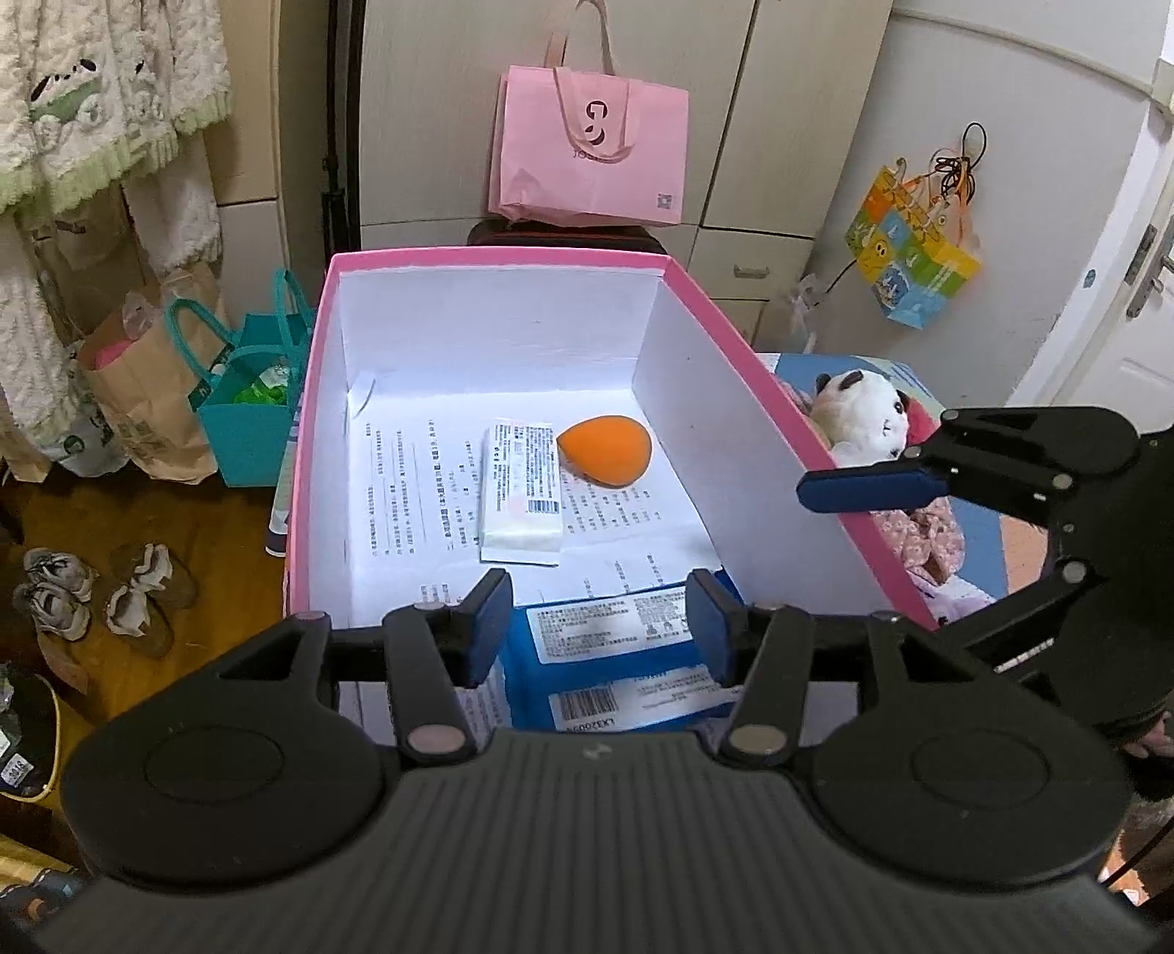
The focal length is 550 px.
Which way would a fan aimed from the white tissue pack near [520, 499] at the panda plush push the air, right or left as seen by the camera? right
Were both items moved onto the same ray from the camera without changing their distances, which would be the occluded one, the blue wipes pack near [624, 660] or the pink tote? the pink tote
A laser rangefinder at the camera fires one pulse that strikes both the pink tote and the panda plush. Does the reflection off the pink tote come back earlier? no
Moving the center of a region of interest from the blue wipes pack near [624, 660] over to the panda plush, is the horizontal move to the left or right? right
